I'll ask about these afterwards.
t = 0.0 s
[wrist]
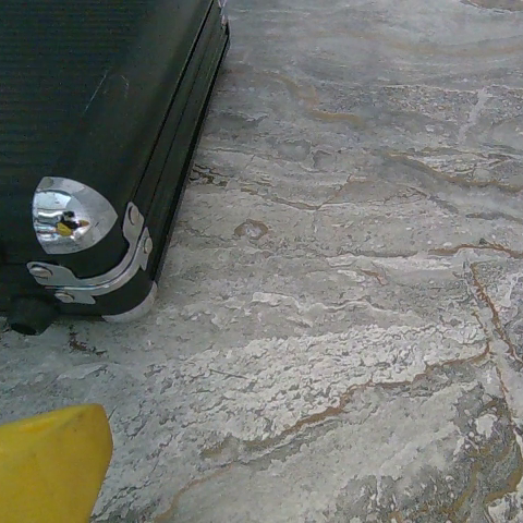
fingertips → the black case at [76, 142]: 10.6 centimetres
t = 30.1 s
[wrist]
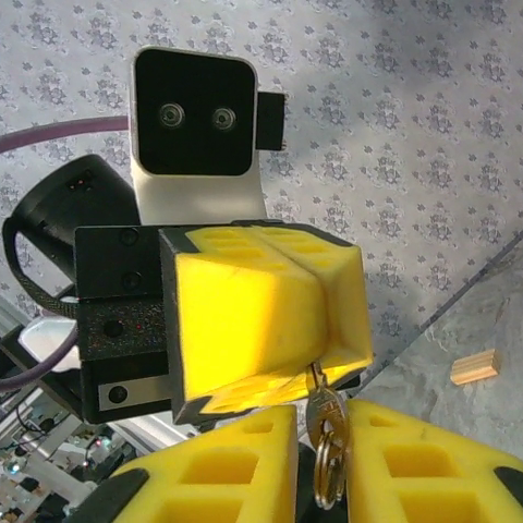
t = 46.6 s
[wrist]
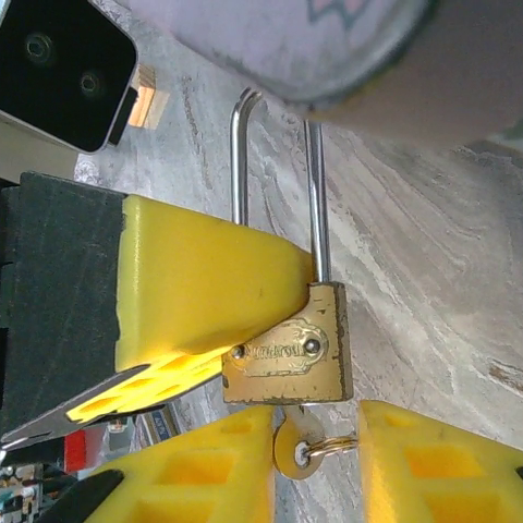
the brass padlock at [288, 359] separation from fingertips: 1.6 centimetres
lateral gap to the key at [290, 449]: left 0.7 centimetres
